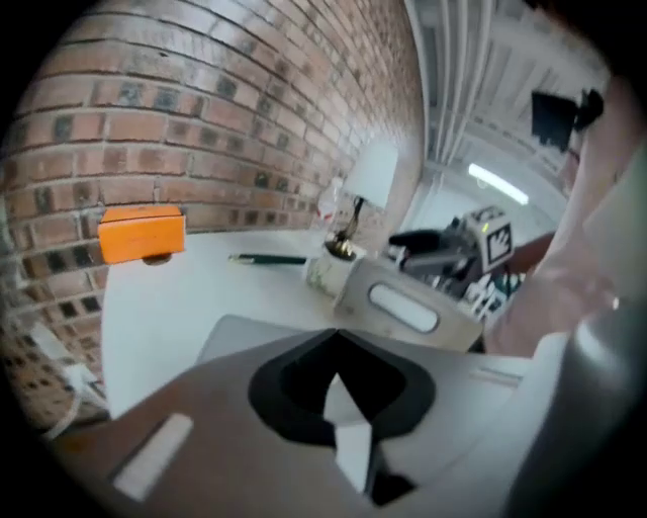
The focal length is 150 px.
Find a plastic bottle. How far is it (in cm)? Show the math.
Location: (329, 198)
Edges: (316, 245), (335, 177)
Apparent size = √((335 − 316)² + (245 − 177)²) = 71 px
Physical size ≈ 21.6 cm
Depth = focal length × physical size ÷ apparent size = 150 × 21.6 ÷ 71 = 45.6 cm
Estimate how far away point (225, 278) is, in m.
0.234
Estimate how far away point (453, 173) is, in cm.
236.1
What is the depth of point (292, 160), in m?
0.437
